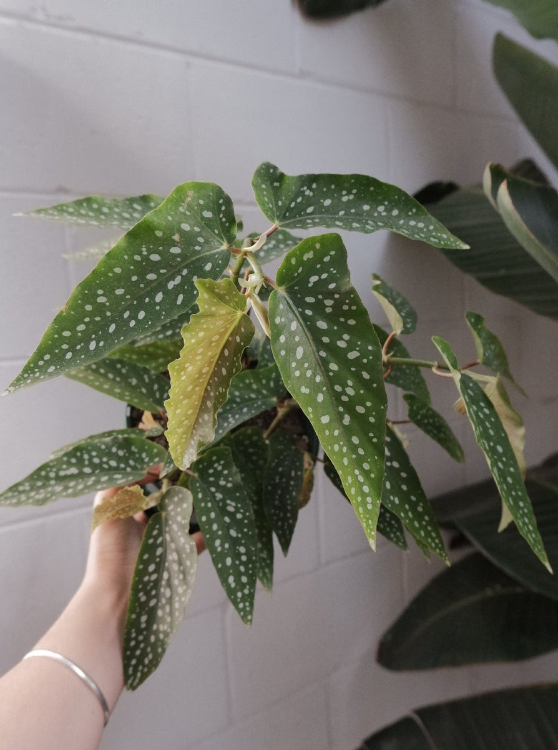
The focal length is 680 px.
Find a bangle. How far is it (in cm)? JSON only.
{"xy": [76, 672], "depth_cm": 46.3}
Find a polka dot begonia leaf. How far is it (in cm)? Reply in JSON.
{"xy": [332, 367], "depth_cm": 32.0}
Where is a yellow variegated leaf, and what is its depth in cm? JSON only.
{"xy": [205, 367], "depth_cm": 33.5}
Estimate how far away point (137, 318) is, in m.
0.334
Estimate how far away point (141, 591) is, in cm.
43.5
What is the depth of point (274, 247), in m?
0.487
